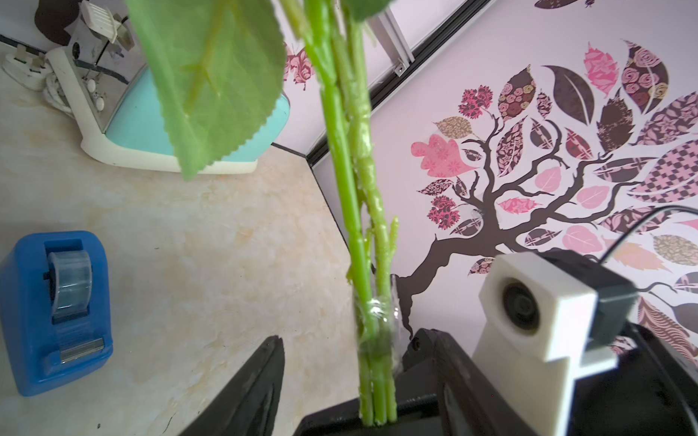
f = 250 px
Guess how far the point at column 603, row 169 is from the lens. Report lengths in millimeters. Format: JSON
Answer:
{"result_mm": 525}
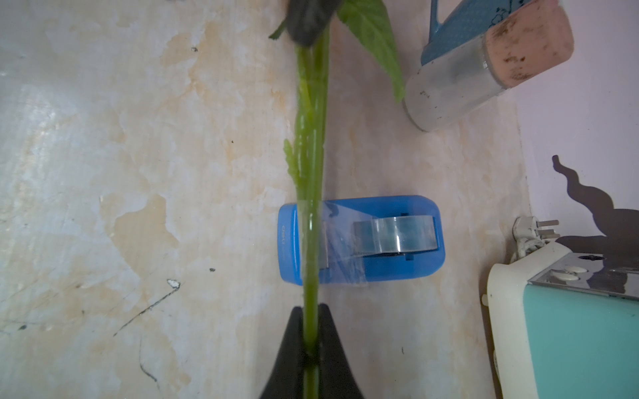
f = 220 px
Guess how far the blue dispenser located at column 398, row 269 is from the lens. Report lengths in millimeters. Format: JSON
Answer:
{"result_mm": 151}
